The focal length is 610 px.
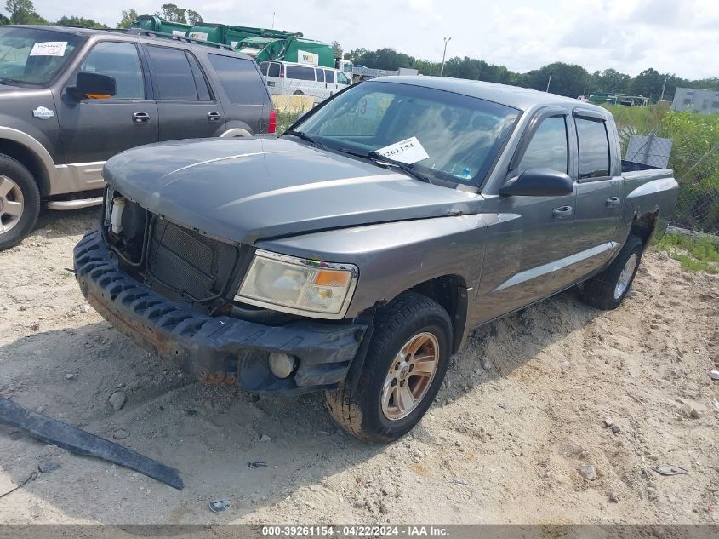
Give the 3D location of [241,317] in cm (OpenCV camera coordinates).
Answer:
(-53, 22, 276)

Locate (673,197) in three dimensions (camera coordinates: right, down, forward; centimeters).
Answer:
(321, -73, 624)

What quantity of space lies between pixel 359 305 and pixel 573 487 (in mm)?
1685

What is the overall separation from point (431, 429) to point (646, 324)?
10.6ft

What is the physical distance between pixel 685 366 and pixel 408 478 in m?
3.10

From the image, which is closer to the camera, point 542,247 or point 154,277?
point 154,277

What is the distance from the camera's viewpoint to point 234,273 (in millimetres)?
2734

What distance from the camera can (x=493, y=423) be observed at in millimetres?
3826

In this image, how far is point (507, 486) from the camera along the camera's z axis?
328cm

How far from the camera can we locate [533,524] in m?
3.04

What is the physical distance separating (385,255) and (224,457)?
4.32 feet

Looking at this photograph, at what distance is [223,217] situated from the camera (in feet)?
8.78

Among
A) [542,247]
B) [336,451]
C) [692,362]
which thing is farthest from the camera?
[692,362]

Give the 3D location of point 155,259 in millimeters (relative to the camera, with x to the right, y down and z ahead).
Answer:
(-1048, -52, 3135)

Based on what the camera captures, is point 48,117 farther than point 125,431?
Yes

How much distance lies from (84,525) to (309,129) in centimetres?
286

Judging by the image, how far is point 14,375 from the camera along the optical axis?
350cm

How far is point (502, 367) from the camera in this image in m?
4.59

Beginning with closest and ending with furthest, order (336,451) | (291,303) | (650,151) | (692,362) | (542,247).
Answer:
(291,303)
(336,451)
(542,247)
(692,362)
(650,151)

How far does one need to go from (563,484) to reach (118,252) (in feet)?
9.02

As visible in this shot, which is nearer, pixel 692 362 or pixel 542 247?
pixel 542 247

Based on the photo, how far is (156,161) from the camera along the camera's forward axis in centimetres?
327

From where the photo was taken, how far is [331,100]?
4.67 meters
